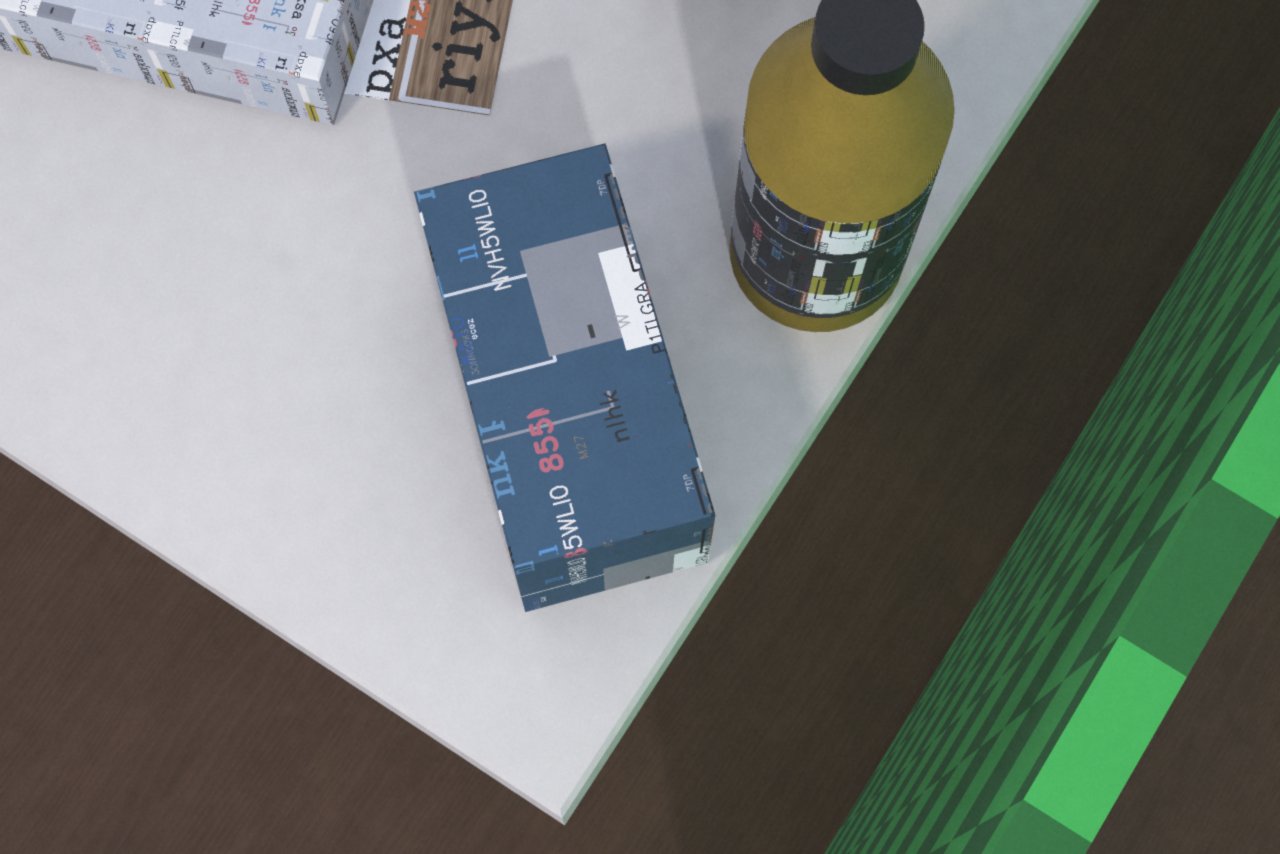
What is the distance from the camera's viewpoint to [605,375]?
631mm

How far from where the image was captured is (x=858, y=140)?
579mm

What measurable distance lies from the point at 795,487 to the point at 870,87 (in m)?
1.068

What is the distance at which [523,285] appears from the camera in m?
0.639

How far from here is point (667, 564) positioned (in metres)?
0.668

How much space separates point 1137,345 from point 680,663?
0.435 meters

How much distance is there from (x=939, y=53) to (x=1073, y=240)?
97.0 centimetres

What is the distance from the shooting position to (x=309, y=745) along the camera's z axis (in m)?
1.557

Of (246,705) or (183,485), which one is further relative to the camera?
(246,705)

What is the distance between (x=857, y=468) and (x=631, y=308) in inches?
39.42

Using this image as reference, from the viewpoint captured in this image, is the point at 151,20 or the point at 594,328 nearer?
the point at 594,328

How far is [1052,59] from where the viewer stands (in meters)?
0.739

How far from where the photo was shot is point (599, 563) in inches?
25.15

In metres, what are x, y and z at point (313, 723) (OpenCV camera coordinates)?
(-0.251, 0.228, 1.562)

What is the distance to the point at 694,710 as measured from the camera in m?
1.565

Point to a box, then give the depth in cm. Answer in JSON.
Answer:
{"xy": [567, 377], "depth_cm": 63.0}

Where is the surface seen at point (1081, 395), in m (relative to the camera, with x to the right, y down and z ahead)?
(0.356, -0.025, 1.638)

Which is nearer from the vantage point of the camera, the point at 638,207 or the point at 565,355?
the point at 565,355
